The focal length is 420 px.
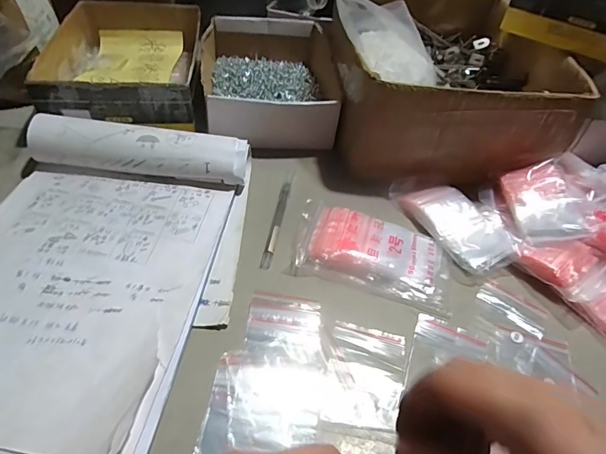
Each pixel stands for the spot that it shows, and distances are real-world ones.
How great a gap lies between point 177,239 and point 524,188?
1.181 feet

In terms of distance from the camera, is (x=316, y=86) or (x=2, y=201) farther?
(x=316, y=86)

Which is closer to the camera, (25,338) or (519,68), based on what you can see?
(25,338)

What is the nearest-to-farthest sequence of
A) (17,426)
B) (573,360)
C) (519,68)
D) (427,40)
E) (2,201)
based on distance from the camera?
(17,426) → (573,360) → (2,201) → (519,68) → (427,40)

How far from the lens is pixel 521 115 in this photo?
435 millimetres

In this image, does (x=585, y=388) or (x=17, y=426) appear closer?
(x=17, y=426)

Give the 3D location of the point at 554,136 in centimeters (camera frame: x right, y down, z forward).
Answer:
(27.2, -9.8, 46.0)

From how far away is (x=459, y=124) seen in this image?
1.443 ft

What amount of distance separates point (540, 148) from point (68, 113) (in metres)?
0.528

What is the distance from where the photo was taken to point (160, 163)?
427 millimetres

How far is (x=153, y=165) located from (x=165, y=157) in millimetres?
16

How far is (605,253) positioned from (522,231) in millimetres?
72

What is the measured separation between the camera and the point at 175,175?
0.432 m

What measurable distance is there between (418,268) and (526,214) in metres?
0.137

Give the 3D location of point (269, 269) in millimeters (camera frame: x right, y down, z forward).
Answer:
(-32, 40, 388)

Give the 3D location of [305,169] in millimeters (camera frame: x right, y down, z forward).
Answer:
(2, -68, 495)

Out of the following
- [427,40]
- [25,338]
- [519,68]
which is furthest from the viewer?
[427,40]

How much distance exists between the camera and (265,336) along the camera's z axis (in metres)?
0.334

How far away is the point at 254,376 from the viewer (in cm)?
30.9

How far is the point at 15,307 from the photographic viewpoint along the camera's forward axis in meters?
0.329

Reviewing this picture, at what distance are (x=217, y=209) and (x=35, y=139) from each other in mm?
201

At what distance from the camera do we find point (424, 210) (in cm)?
44.5

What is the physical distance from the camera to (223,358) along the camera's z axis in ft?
1.034
